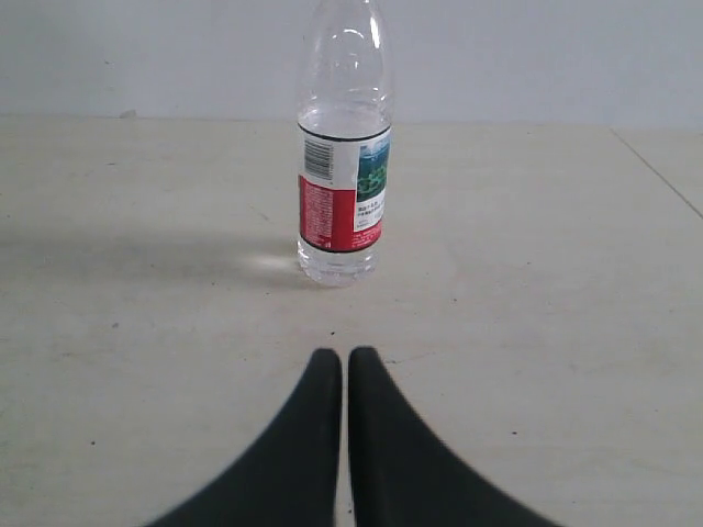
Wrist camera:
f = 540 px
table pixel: (660, 171)
